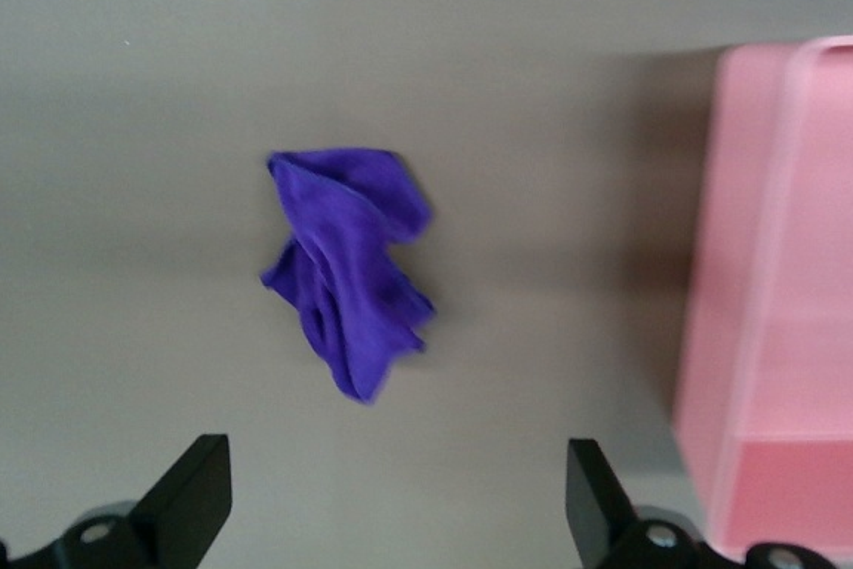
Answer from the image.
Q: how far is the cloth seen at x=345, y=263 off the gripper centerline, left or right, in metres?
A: 0.045 to the left
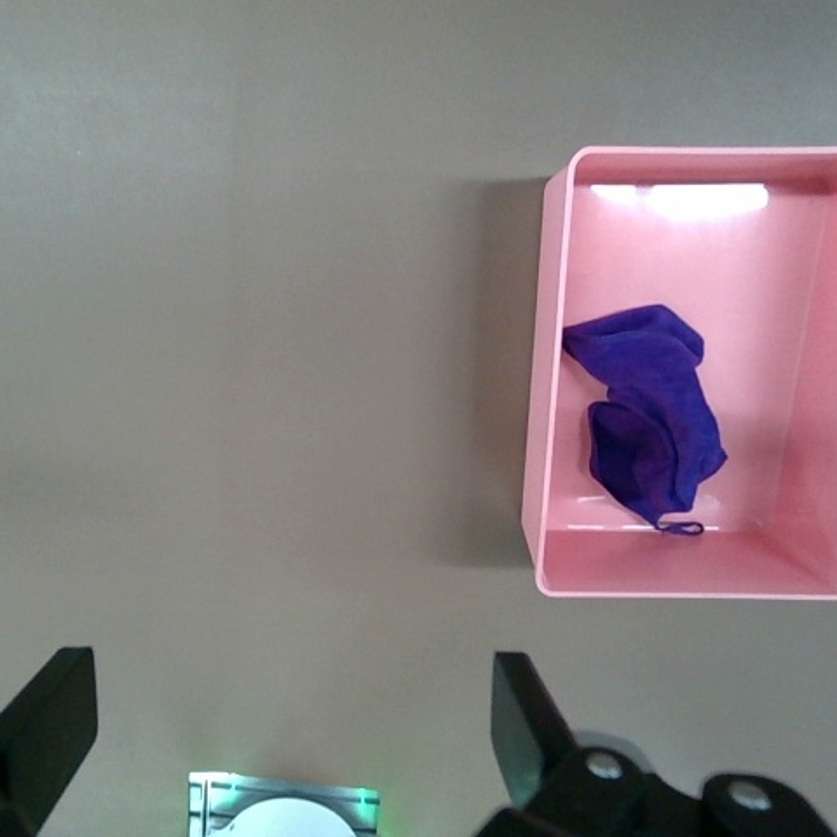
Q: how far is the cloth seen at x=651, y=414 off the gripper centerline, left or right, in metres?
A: 0.248 to the right
